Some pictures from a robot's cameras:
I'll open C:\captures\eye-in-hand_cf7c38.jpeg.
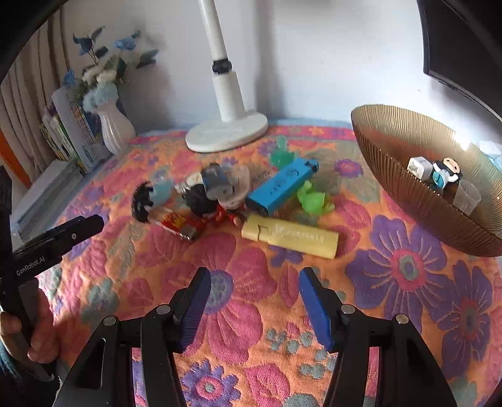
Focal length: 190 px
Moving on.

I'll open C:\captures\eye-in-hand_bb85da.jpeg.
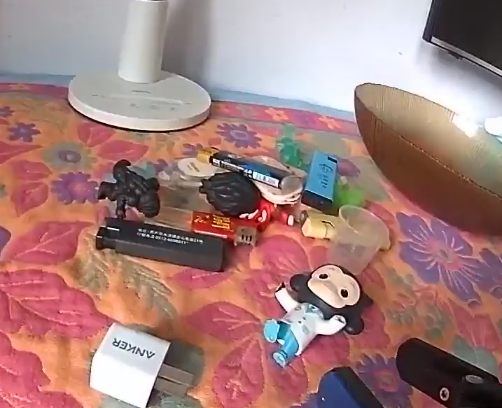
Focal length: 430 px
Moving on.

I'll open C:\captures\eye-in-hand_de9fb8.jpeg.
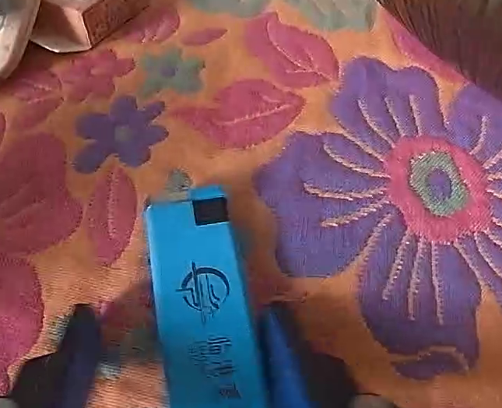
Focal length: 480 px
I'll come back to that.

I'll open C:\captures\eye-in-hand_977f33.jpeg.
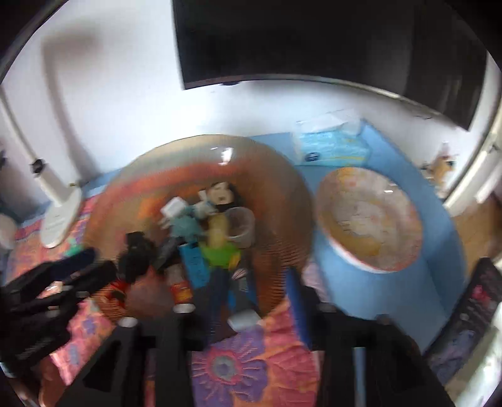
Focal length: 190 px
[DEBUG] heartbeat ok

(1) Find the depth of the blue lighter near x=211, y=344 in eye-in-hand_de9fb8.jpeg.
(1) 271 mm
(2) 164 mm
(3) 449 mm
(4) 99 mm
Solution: (4)
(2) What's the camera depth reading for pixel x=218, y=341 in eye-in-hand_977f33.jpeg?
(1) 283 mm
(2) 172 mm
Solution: (2)
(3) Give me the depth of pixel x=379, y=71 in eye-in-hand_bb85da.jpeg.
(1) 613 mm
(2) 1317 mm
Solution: (1)
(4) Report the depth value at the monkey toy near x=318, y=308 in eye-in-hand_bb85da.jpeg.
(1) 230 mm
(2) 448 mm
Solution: (1)
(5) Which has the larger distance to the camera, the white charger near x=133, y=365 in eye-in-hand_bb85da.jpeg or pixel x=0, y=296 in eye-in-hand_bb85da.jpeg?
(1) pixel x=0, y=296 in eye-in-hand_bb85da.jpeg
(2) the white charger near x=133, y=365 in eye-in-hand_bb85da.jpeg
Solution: (1)
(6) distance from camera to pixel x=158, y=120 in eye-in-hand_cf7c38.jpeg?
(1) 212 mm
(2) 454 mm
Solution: (2)
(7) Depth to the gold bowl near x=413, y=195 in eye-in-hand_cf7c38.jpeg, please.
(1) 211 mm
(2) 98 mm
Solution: (2)
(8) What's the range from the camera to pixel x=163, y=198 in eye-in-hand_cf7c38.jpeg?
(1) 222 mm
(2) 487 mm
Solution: (1)
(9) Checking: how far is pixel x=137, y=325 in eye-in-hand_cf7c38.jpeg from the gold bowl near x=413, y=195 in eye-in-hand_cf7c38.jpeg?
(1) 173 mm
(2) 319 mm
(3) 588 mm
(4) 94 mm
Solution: (1)
